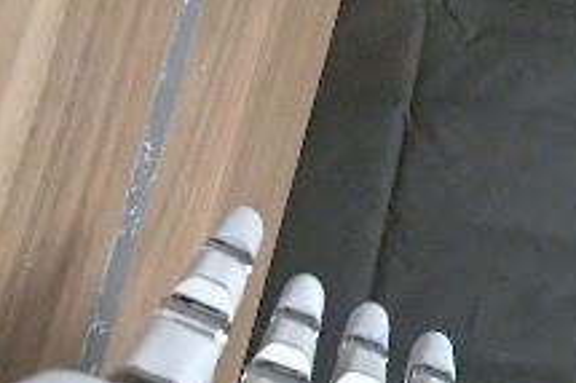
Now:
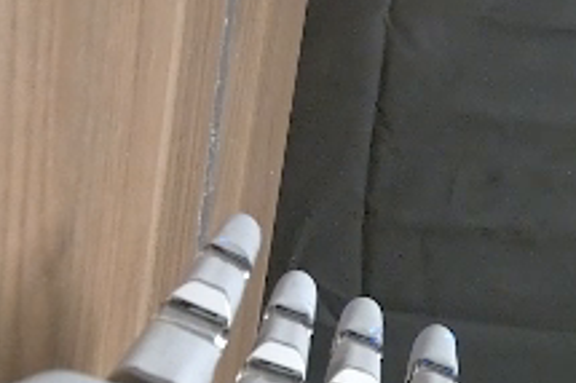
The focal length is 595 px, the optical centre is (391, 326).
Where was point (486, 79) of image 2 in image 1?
[519, 189]
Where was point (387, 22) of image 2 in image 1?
[407, 119]
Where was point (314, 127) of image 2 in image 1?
[312, 227]
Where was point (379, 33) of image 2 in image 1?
[397, 130]
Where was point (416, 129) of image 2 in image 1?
[435, 240]
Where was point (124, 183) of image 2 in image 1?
out of view
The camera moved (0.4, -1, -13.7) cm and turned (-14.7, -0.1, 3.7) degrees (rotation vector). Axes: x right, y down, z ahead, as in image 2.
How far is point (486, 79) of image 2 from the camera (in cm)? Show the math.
Same point in image 1: (519, 189)
Lens distortion: small, but non-square pixels can throw off triangulation
Estimated depth ≈ 60.0 cm
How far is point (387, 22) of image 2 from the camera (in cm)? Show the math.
Same point in image 1: (407, 119)
Lens distortion: small, but non-square pixels can throw off triangulation
Estimated depth ≈ 58.1 cm
